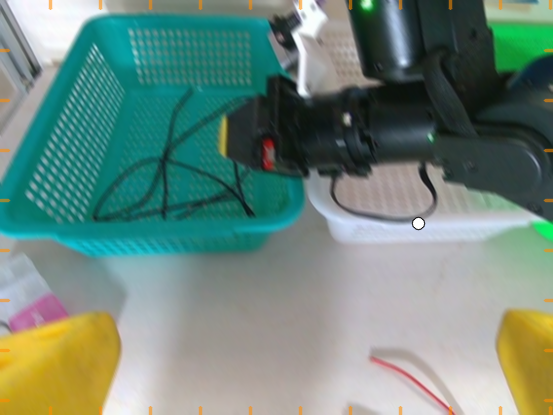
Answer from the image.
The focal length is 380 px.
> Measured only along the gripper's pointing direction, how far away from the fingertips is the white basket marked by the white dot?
221 mm along the approach axis.
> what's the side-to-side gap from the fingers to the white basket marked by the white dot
Looks like 99 mm right.
